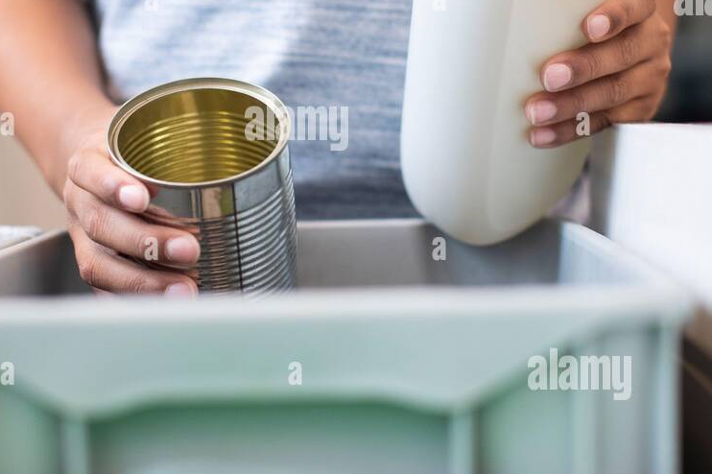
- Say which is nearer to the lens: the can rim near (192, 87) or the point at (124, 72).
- the can rim near (192, 87)
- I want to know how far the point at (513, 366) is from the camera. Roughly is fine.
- 45 cm
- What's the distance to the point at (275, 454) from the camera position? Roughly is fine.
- 46 cm
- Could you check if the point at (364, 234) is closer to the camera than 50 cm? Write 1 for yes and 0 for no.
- 0
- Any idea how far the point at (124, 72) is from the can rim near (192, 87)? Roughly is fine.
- 22 cm
